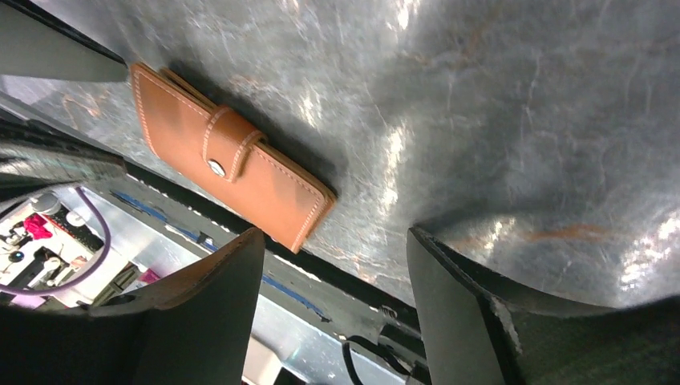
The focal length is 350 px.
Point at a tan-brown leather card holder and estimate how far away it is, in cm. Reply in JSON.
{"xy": [199, 135], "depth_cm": 15.7}
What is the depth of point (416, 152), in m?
0.118
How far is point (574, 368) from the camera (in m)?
0.049
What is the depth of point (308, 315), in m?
0.329
